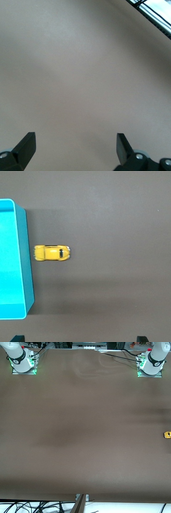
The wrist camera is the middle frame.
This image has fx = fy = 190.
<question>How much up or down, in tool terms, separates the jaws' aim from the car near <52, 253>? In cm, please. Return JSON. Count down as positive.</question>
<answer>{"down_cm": -7.3}</answer>
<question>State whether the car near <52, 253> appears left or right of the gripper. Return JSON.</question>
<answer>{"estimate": "left"}</answer>
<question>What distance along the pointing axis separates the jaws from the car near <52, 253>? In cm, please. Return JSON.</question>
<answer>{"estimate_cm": 40.1}</answer>
